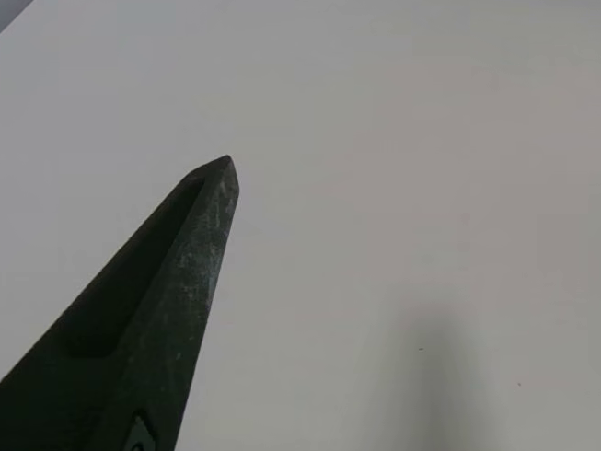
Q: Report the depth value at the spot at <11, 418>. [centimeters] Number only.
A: 7.2
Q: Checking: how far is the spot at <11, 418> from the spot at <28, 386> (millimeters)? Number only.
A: 5
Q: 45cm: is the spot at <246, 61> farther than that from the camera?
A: No
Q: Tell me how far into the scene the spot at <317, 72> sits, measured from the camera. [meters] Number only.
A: 0.301
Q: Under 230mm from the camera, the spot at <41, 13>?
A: No
